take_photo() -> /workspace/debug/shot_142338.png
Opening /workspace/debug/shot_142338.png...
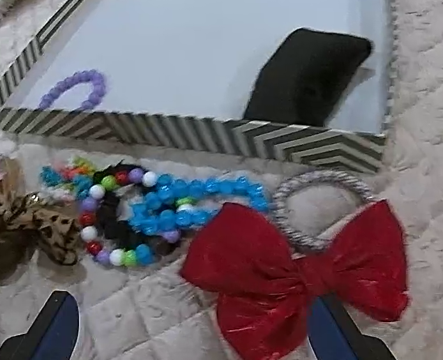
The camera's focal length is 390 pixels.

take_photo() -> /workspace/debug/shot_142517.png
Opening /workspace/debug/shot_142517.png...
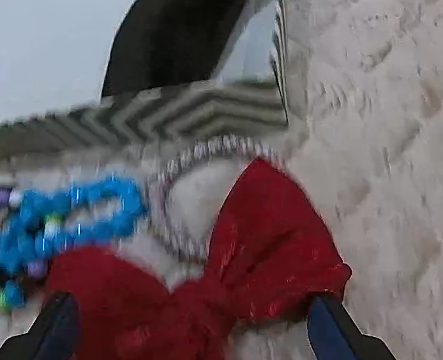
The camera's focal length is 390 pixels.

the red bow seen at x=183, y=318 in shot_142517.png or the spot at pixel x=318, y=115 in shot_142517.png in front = red bow seen at x=183, y=318 in shot_142517.png
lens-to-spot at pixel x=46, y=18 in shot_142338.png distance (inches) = 18
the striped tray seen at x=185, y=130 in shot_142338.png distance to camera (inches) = 10
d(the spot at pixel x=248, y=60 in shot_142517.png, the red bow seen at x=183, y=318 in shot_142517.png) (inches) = 5
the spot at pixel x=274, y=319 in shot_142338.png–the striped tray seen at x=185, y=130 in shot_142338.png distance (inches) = 5
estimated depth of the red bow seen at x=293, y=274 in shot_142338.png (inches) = 7
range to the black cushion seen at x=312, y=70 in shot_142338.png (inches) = 9
